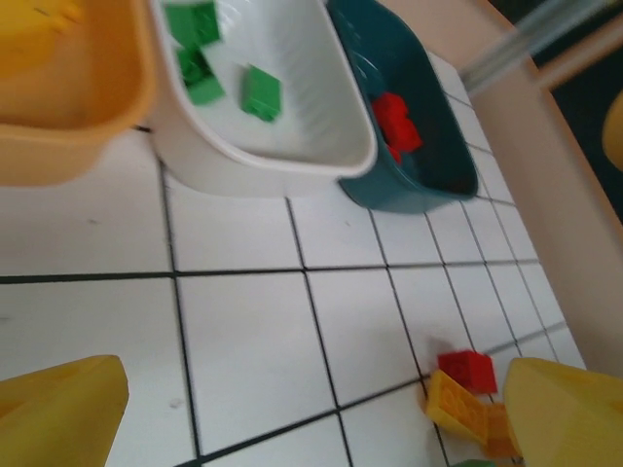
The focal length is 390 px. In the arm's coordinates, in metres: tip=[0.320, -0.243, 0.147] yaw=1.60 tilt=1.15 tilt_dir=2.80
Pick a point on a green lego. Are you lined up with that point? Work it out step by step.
Green lego: at (260, 87)
Where the gripper would land, going straight down: (137, 422)
Error right in the picture: about 0.032 m
Error up in the picture: about 0.248 m
Picture right, in the arm's axes = (cos(yaw), sin(yaw)) = (cos(1.60), sin(1.60)) = (-0.029, 1.000)
Picture up, in the arm's axes = (-sin(yaw), cos(yaw)) = (-1.000, -0.029)
Move = error right * picture right + error up * picture up = 0.032 * (-0.029, 1.000) + 0.248 * (-1.000, -0.029) = (-0.249, 0.025) m
Target = tip + move = (0.320, -0.243) + (-0.249, 0.025) = (0.071, -0.218) m
Length of the move = sqrt((-0.249)^2 + 0.025^2) = 0.250 m
Lined up (within 0.02 m)? 0.250 >= 0.02, so no
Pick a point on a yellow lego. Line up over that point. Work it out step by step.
Yellow lego: at (453, 408)
Where the gripper would land, going straight down: (137, 422)
Error right in the picture: about 0.231 m
Error up in the picture: about 0.023 m
Picture right, in the arm's axes = (cos(yaw), sin(yaw)) = (cos(1.60), sin(1.60)) = (-0.029, 1.000)
Picture up, in the arm's axes = (-sin(yaw), cos(yaw)) = (-1.000, -0.029)
Move = error right * picture right + error up * picture up = 0.231 * (-0.029, 1.000) + 0.023 * (-1.000, -0.029) = (-0.030, 0.230) m
Target = tip + move = (0.320, -0.243) + (-0.030, 0.230) = (0.290, -0.013) m
Length of the move = sqrt((-0.030)^2 + 0.230^2) = 0.232 m
Lined up already (within 0.02 m)? 0.232 >= 0.02, so no
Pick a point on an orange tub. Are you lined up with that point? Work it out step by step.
Orange tub: at (65, 104)
Where the gripper would land, going straight down: (137, 422)
Error right in the picture: about -0.080 m
Error up in the picture: about 0.158 m
Picture right, in the arm's axes = (cos(yaw), sin(yaw)) = (cos(1.60), sin(1.60)) = (-0.029, 1.000)
Picture up, in the arm's axes = (-sin(yaw), cos(yaw)) = (-1.000, -0.029)
Move = error right * picture right + error up * picture up = -0.080 * (-0.029, 1.000) + 0.158 * (-1.000, -0.029) = (-0.156, -0.085) m
Target = tip + move = (0.320, -0.243) + (-0.156, -0.085) = (0.164, -0.328) m
Length of the move = sqrt((-0.156)^2 + (-0.085)^2) = 0.178 m
Lined up (within 0.02 m)? 0.178 >= 0.02, so no
